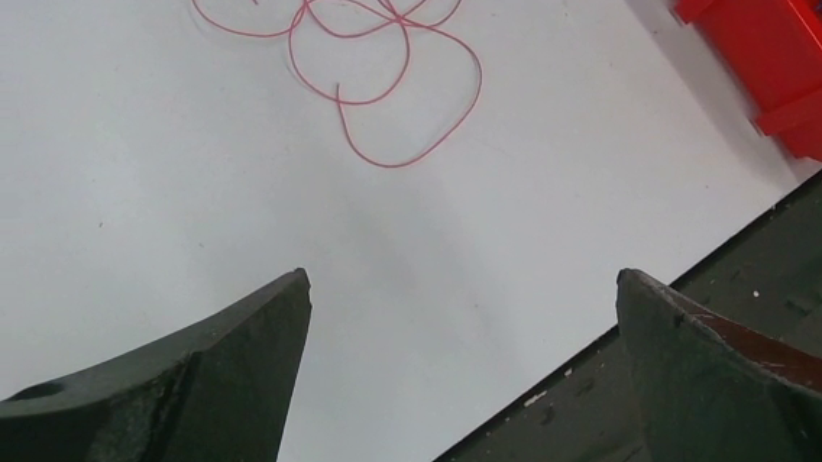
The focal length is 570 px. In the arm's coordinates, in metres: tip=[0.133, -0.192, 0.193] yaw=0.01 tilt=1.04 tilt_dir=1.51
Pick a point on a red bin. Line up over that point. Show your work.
Red bin: at (782, 23)
Spot straight below the gripper: (428, 295)
Gap right in the image ≈ 0.193 m
Gap up in the image ≈ 0.146 m
Image right, in the arm's axes = (cos(yaw), sin(yaw)) = (cos(0.01), sin(0.01)) = (1.000, 0.010)
Image up, in the arm's axes = (-sin(yaw), cos(yaw)) = (-0.010, 1.000)
Move = gap right * image right + gap up * image up = 0.193 * (1.000, 0.010) + 0.146 * (-0.010, 1.000) = (0.192, 0.148) m
Target = tip + move = (0.133, -0.192) + (0.192, 0.148) = (0.325, -0.044) m
Length of the move = sqrt(0.192^2 + 0.148^2) = 0.242 m
Lined up before the move (within 0.02 m)? 0.242 >= 0.02, so no
